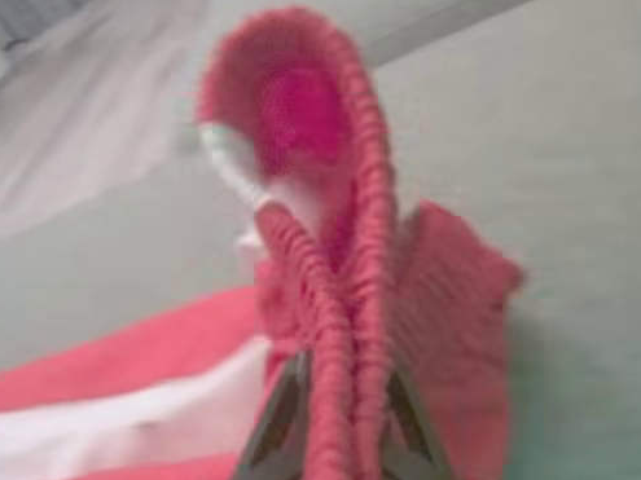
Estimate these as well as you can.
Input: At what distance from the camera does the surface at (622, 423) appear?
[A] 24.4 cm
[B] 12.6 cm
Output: [B]
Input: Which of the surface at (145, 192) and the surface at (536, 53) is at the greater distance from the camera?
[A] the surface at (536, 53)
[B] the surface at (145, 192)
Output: [B]
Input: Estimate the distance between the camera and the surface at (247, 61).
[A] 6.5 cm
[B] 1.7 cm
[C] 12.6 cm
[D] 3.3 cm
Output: [C]
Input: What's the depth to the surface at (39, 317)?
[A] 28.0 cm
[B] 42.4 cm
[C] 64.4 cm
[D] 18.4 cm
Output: [A]
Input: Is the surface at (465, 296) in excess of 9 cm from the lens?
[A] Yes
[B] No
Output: [A]
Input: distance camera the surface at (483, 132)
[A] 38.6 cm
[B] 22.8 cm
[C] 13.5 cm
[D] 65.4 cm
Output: [B]
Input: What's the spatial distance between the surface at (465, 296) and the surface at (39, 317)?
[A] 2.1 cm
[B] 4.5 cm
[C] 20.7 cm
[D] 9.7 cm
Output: [C]
